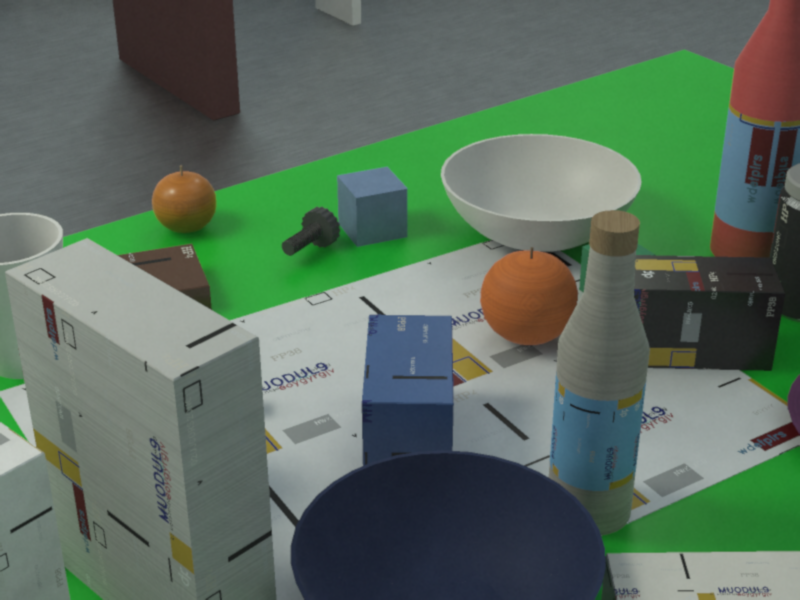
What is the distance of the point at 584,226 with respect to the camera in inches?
47.45

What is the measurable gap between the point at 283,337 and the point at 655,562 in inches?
16.61

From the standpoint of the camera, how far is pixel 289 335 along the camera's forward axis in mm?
1141

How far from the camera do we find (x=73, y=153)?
10.139ft

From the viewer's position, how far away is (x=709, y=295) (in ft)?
3.471

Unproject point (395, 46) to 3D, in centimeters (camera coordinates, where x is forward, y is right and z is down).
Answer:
(369.7, -1.3, -70.9)

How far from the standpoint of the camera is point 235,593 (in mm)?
787

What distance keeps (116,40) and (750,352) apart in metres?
2.975

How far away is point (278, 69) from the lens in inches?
139.68

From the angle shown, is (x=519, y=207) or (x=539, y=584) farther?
(x=519, y=207)

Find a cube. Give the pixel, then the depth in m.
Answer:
[372,206], 1.263 m

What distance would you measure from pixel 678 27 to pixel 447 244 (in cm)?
275.7

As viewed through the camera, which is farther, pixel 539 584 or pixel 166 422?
pixel 539 584

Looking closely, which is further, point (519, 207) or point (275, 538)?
point (519, 207)

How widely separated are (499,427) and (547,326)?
0.357ft

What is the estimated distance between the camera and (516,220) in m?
1.198

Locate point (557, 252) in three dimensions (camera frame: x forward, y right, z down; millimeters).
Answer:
(1267, 151, -46)

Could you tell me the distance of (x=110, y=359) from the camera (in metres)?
0.726
